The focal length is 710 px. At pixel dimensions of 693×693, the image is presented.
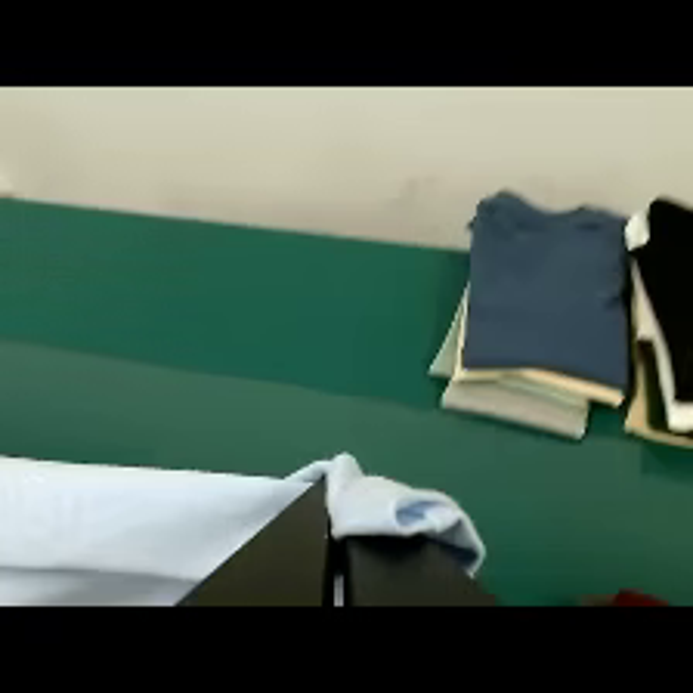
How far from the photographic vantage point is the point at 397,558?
119 millimetres

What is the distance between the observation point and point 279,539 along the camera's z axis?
12.7cm

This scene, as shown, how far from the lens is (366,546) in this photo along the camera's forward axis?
0.126 metres

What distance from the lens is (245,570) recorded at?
0.115 meters

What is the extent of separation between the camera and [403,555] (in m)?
0.120

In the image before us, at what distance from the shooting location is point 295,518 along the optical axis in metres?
0.137

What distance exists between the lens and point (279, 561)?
0.118 meters
